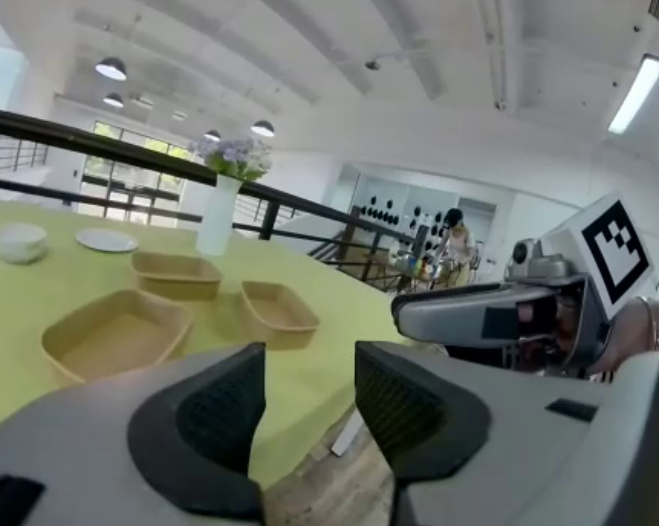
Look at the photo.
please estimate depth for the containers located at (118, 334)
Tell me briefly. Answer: Looking through the camera, the containers located at (118, 334) is about 21.5 centimeters away.
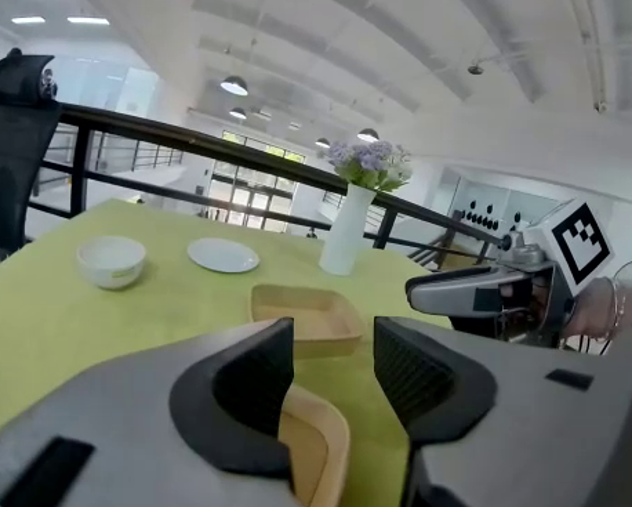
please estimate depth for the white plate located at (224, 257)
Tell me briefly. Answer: Looking through the camera, the white plate located at (224, 257) is about 43.3 centimeters away.
